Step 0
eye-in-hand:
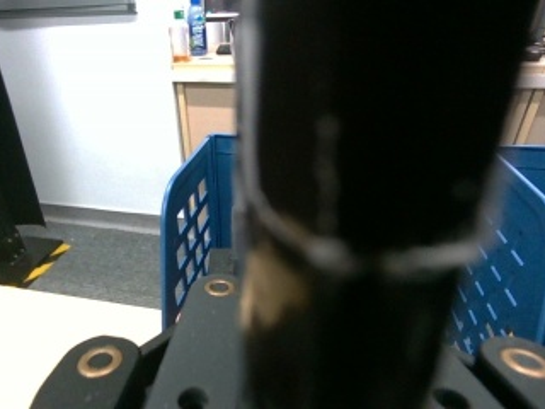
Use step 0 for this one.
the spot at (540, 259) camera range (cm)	16.5
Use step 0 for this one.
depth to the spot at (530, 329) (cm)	16.7
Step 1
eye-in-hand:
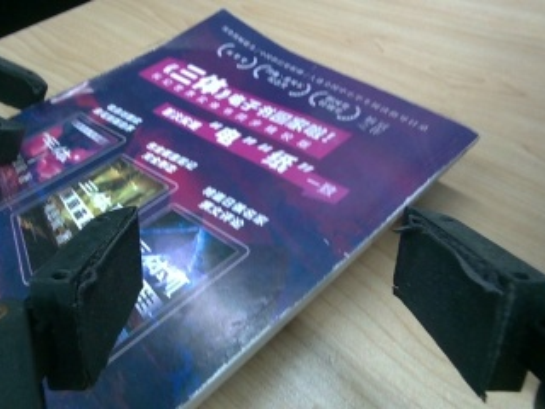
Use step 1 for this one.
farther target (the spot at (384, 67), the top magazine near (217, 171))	spot at (384, 67)
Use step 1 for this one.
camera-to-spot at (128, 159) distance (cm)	17.0
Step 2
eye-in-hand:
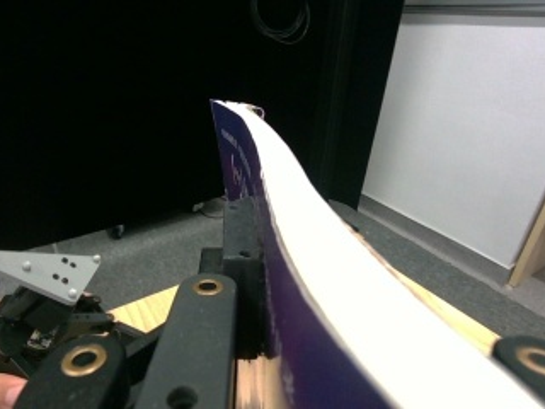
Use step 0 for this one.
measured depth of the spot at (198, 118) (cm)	141.3
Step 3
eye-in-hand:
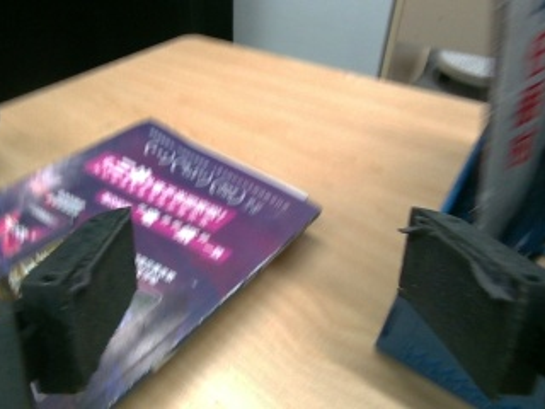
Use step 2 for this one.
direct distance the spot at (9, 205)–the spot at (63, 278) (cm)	110.4
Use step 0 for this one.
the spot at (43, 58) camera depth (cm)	134.8
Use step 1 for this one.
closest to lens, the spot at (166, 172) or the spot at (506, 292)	spot at (506, 292)
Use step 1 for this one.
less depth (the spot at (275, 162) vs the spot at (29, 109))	spot at (275, 162)
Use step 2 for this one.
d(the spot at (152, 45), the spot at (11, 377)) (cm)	113.7
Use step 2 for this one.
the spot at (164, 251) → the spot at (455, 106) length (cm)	126.7
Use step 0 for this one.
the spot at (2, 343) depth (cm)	41.1
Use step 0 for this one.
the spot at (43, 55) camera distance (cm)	134.0
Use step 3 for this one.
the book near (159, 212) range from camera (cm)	24.0
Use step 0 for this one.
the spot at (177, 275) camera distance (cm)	20.0
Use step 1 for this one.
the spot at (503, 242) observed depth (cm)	17.7
